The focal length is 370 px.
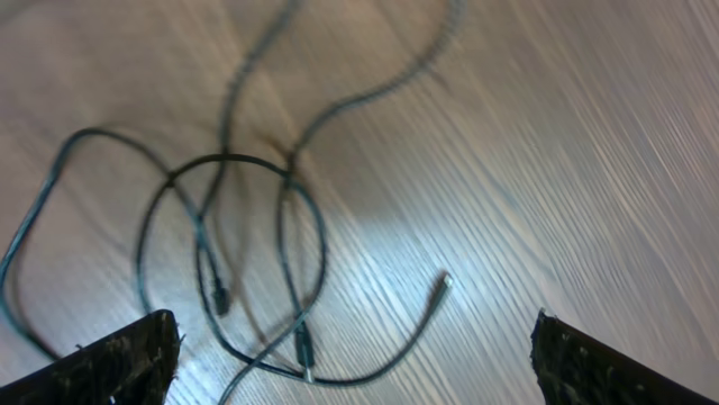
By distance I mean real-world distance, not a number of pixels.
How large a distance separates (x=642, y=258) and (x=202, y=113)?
15.12 inches

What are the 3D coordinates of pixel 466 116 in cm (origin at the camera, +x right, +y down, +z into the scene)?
(8.6, -7.0, 29.5)

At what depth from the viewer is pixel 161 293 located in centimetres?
29.0

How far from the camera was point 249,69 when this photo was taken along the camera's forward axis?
28.4cm

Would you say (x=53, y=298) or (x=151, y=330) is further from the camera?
(x=53, y=298)

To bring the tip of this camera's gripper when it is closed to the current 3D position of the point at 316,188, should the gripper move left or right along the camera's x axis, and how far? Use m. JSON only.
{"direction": "left", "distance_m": 0.034}

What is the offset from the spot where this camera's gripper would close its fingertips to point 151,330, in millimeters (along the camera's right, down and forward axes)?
(-47, -5, -12)

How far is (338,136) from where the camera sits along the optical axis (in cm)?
29.0

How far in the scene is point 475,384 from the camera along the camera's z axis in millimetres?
308

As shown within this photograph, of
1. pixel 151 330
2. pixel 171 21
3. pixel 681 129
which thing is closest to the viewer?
pixel 151 330

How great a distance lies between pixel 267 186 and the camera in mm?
290

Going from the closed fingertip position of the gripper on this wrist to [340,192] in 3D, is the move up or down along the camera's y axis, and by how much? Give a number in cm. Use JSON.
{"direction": "up", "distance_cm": 4.2}

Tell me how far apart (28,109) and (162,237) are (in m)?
0.14

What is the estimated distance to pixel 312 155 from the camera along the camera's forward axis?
290 mm

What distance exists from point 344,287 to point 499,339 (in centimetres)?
13.9

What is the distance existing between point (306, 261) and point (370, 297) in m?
0.06

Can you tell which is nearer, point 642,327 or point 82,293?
point 82,293

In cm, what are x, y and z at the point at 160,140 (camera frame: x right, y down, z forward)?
(-15.7, -4.9, 28.3)

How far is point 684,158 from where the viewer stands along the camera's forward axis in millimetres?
307

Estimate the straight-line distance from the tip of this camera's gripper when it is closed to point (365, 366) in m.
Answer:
0.23

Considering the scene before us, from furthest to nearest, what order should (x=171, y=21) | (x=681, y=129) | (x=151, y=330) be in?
(x=681, y=129), (x=171, y=21), (x=151, y=330)

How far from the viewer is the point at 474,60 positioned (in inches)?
11.53

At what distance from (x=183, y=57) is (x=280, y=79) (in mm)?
76

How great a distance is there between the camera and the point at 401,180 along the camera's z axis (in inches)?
11.61

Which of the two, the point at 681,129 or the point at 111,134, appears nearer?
the point at 111,134

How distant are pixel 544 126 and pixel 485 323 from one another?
170mm

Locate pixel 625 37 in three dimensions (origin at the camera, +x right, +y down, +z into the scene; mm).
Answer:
(219, -137, 299)
